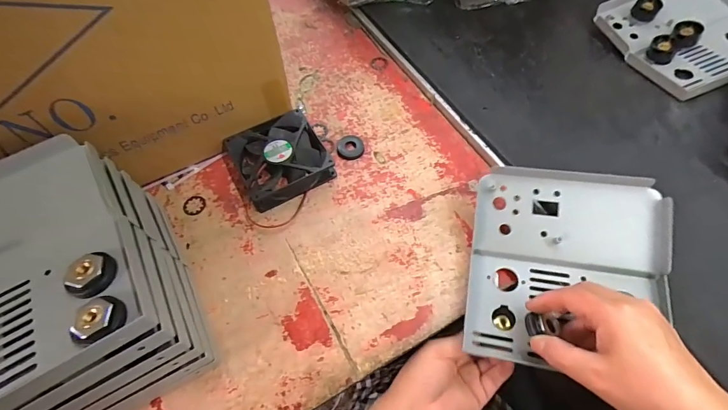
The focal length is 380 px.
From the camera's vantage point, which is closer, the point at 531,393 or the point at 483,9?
the point at 531,393

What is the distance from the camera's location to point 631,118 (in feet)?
1.392

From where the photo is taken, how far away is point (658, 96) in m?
0.440

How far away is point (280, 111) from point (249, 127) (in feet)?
0.124

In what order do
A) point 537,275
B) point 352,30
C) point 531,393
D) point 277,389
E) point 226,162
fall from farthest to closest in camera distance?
point 352,30 > point 531,393 > point 226,162 > point 537,275 > point 277,389

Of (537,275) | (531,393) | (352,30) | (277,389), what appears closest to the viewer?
(277,389)

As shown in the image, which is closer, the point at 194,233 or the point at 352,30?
the point at 194,233

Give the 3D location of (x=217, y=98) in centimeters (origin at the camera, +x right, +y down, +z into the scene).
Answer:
(-14.4, -10.4, 37.2)

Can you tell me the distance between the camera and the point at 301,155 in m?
0.407

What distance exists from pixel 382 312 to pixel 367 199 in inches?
4.66

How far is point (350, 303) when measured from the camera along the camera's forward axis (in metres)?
0.341

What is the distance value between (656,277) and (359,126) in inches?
12.71

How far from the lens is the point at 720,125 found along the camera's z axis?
410 millimetres

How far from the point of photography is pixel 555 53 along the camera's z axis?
0.498 meters

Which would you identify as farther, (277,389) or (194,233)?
(194,233)

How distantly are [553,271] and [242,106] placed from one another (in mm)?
340

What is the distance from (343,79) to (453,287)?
297 millimetres

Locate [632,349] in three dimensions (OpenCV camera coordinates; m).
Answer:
(0.169, 0.091, 0.238)

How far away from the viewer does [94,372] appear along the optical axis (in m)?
0.225

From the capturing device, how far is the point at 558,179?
0.353 metres

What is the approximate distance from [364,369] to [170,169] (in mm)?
287

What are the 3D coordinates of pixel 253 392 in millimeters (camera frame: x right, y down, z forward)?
(-90, 152, 306)

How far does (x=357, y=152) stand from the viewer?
1.395ft
